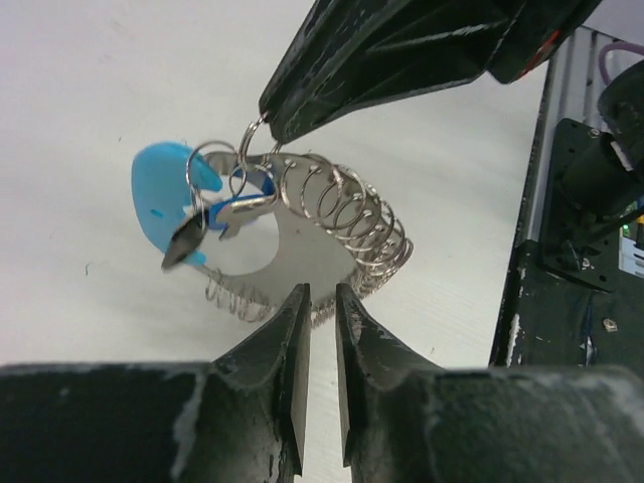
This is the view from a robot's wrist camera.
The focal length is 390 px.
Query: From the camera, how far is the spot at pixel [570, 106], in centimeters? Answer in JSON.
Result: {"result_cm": 45.9}
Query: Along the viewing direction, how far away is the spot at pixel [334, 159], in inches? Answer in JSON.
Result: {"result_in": 14.6}
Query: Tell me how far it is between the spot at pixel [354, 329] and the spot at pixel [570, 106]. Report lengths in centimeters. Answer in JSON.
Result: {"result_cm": 49.0}
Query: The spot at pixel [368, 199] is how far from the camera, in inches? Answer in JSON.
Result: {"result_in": 5.5}
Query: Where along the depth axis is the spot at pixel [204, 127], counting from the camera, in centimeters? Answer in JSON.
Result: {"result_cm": 36.6}
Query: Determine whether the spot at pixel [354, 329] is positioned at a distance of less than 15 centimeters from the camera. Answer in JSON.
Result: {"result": true}
